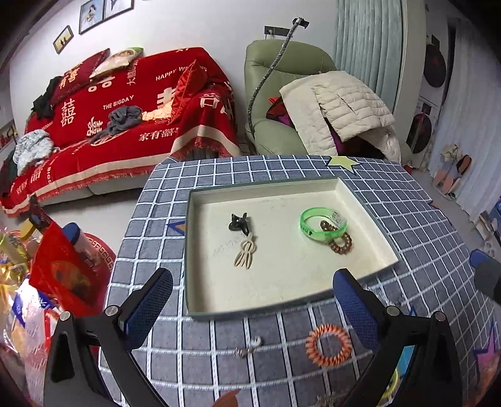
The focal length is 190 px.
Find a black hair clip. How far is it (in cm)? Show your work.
Pixel: (239, 224)
Endpoints: (228, 226), (247, 224)
Size in the image = √((247 − 228)² + (226 − 224)²) = 19 px
Physical size ≈ 2.9 cm
Depth = focal length × physical size ÷ size in the image = 190 × 2.9 ÷ 19 = 29.0 cm
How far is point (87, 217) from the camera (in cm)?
103.2
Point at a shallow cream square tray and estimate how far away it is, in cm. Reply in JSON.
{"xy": [293, 267], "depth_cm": 25.0}
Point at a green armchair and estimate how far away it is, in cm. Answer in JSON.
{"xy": [301, 59], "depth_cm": 99.6}
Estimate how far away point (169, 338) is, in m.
0.176
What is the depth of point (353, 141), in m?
0.672
